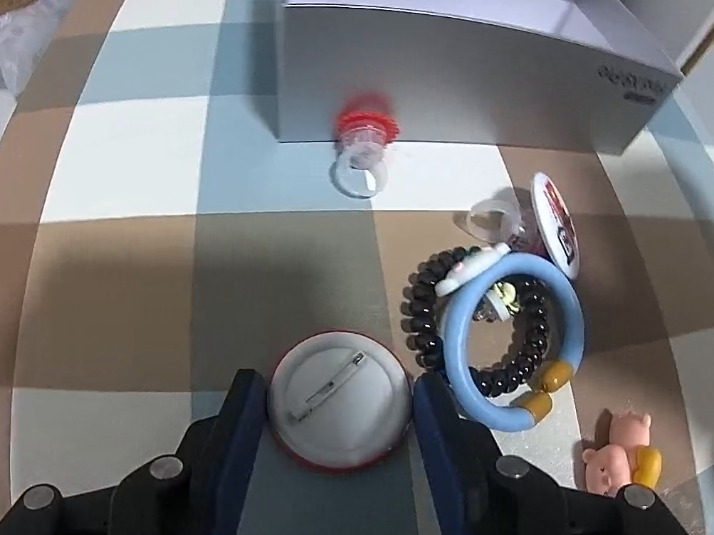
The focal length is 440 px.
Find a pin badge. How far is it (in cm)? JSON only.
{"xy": [335, 407], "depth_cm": 12.2}
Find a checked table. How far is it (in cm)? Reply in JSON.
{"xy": [110, 285], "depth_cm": 13.3}
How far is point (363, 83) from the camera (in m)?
0.144
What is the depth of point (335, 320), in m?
0.139
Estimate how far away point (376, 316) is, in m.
0.141
